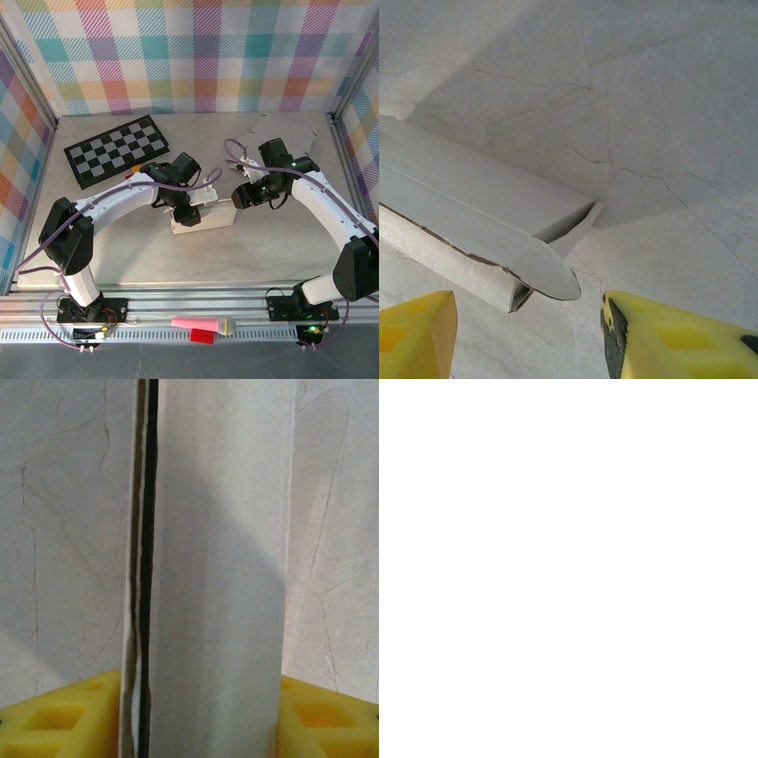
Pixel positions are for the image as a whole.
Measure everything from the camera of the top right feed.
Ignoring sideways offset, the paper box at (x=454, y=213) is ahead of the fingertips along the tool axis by 1.5 in.
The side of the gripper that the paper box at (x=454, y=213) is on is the left.
